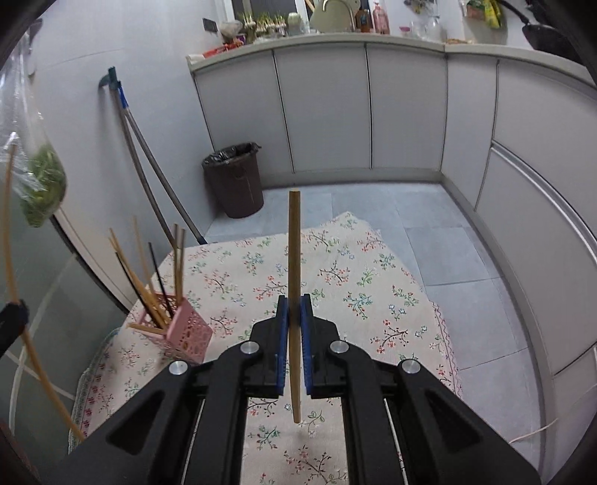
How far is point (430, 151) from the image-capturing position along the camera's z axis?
0.963 metres

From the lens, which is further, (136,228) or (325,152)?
(325,152)

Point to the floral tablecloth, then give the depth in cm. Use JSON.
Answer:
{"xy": [355, 284], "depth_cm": 37.9}

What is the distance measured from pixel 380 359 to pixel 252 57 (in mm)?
1142

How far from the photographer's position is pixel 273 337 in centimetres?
8.3

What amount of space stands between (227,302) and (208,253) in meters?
0.154

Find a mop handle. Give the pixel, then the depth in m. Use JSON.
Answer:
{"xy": [154, 163], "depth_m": 0.546}

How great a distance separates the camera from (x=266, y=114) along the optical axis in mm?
947

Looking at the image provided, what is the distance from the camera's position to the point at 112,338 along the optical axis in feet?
1.142

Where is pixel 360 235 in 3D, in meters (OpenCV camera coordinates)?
(0.136, -0.023, 0.456)

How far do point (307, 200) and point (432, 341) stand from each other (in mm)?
919

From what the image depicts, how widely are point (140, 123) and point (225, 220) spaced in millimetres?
627

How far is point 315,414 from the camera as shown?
0.239 meters

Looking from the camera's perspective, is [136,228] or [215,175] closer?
[136,228]

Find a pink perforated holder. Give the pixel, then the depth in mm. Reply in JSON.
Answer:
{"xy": [187, 328], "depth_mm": 290}

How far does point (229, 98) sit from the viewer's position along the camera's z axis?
89.5cm

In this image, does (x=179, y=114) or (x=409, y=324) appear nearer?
(x=409, y=324)

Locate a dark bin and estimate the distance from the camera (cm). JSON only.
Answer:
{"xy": [235, 179], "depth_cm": 93.5}

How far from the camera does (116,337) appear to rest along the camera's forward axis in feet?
1.140

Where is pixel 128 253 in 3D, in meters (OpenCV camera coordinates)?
(-0.498, 0.022, 0.563)

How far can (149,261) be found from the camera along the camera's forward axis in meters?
0.654
